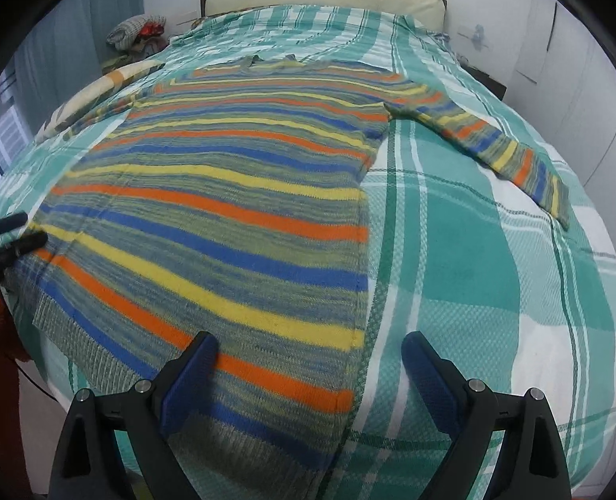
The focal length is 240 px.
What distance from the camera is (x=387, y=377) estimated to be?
0.091 m

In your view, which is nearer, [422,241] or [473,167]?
[422,241]

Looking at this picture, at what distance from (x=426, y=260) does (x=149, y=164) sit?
22.2cm

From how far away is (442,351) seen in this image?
0.316 ft

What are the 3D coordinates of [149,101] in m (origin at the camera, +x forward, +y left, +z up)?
(0.275, 0.251, 0.243)

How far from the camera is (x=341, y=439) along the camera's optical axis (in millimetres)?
80

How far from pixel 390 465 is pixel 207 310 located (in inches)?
4.45

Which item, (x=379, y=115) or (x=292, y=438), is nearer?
(x=292, y=438)

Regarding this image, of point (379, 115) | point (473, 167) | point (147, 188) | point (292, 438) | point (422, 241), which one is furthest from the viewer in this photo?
point (379, 115)

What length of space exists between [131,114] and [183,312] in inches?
14.38

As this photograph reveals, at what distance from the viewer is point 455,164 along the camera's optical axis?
0.601ft

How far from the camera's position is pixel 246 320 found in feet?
0.337

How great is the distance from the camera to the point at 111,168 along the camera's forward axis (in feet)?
0.566

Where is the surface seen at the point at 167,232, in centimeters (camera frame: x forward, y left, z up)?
(12.8, 8.3, 1.2)

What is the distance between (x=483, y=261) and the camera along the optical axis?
123 mm

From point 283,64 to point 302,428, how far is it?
18.33 inches

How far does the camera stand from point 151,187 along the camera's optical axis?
151 mm

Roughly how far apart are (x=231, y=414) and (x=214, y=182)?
0.449ft

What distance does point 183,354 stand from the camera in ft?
0.261

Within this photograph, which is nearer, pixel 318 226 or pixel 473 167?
pixel 318 226

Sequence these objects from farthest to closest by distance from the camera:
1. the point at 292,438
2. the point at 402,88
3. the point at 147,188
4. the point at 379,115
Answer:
the point at 402,88
the point at 379,115
the point at 147,188
the point at 292,438

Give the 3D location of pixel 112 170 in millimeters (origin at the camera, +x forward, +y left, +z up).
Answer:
(171, 188, 81)

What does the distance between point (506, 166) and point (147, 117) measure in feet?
1.461
